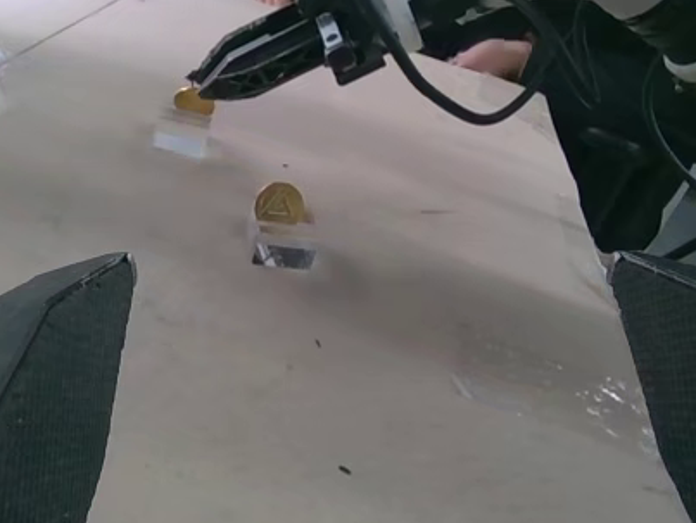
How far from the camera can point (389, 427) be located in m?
0.249

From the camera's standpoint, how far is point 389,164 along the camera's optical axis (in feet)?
1.398

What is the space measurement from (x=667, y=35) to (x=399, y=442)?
0.750 feet

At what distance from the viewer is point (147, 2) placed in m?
0.540

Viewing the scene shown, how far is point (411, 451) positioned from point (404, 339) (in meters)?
0.059

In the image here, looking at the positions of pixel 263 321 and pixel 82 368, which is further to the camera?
pixel 263 321

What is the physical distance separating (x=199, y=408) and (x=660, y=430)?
16.8cm

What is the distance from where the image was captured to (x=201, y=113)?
0.405m

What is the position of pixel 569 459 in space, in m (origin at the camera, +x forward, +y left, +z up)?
(0.263, -0.083, -0.075)

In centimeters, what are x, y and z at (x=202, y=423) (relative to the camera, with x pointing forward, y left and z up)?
(22.5, 4.8, -5.4)

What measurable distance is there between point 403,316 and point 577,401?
0.265 ft

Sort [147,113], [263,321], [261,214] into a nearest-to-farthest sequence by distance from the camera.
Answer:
[263,321], [261,214], [147,113]

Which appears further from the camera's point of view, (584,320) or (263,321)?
(584,320)

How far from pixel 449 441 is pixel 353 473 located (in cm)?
4.3

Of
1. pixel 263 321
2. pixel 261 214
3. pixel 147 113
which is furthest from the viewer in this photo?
pixel 147 113

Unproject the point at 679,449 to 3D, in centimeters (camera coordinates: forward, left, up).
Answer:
(8.6, -4.0, -2.3)

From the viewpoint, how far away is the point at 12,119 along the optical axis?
34.3 centimetres

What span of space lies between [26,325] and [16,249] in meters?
0.218

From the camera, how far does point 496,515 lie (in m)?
0.232

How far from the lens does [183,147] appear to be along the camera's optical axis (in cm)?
36.7

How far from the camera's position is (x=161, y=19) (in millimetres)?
516

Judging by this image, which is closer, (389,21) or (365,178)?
(389,21)

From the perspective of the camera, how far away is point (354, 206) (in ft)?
1.216
